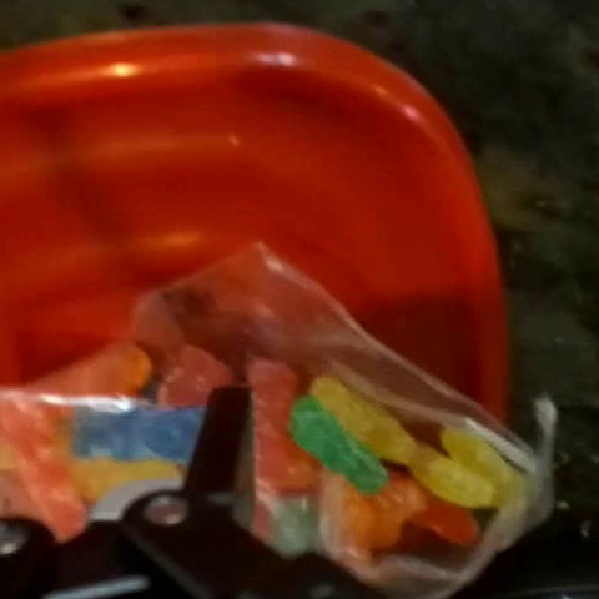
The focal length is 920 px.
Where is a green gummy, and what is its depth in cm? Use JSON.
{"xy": [336, 447], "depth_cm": 19.2}
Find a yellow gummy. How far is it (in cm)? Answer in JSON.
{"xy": [454, 481], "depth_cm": 19.7}
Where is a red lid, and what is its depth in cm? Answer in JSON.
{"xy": [115, 171], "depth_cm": 17.6}
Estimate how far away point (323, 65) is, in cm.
15.7
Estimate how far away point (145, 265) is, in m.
0.19
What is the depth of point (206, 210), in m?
0.19
